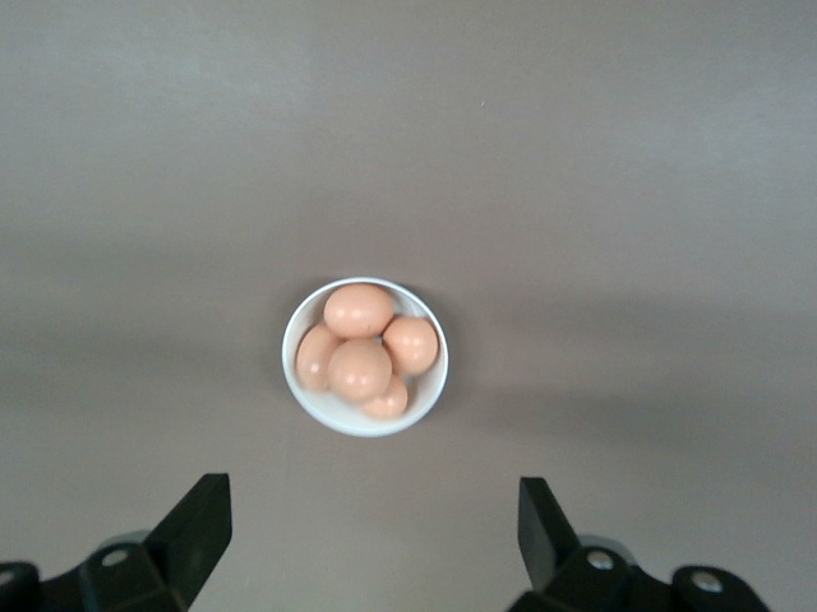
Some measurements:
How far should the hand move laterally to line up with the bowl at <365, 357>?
2 centimeters left
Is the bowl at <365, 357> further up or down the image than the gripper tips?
up
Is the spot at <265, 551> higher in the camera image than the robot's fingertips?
no
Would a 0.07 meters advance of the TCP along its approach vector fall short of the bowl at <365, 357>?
yes
